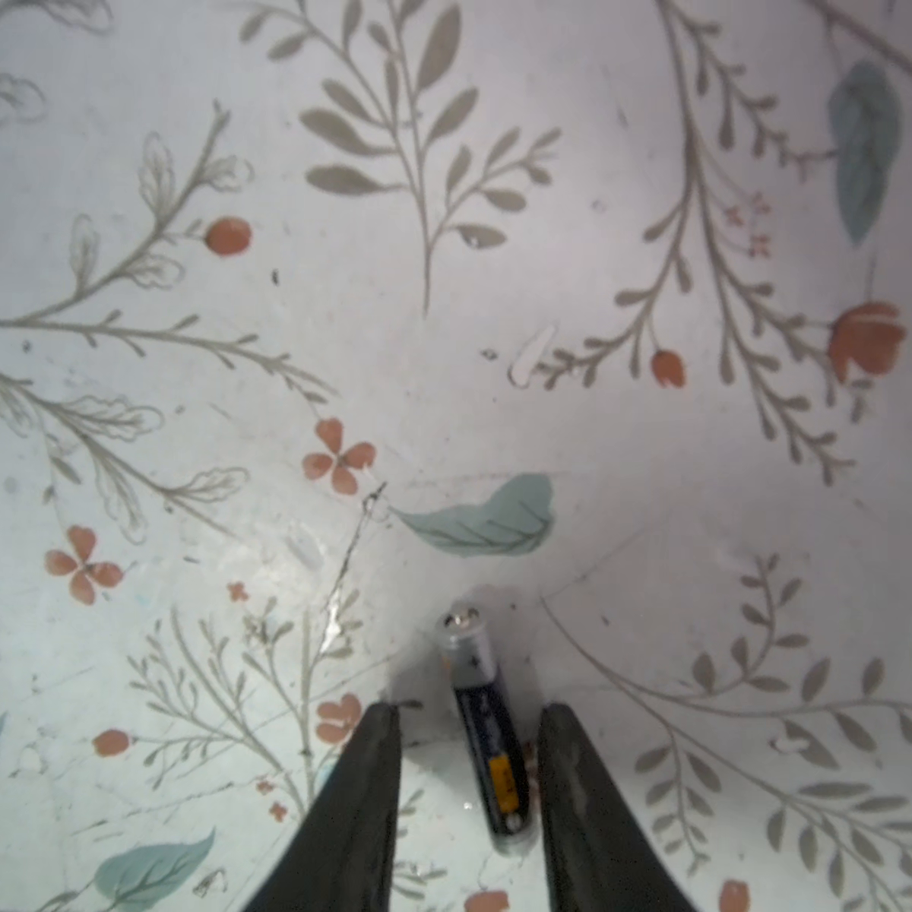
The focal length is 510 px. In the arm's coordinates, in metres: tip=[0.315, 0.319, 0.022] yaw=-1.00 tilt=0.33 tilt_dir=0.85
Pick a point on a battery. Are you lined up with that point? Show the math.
Battery: pixel (482, 736)
Going straight down, the gripper lands at: (463, 734)
Gap right in the picture ≈ 0.003 m
Gap up in the picture ≈ 0.001 m
Picture right, in the arm's axes = (cos(yaw), sin(yaw)) = (cos(-1.00), sin(-1.00)) = (0.540, -0.841)
Picture up, in the arm's axes = (-sin(yaw), cos(yaw)) = (0.841, 0.540)
Move = gap right × picture right + gap up × picture up = 0.003 × (0.540, -0.841) + 0.001 × (0.841, 0.540) = (0.002, -0.002) m
Target = tip + move = (0.315, 0.319) + (0.002, -0.002) = (0.317, 0.317) m
Length of the move = √(0.002² + (-0.002)²) = 0.003 m
Lined up (within 0.02 m)? 0.003 < 0.02, so yes
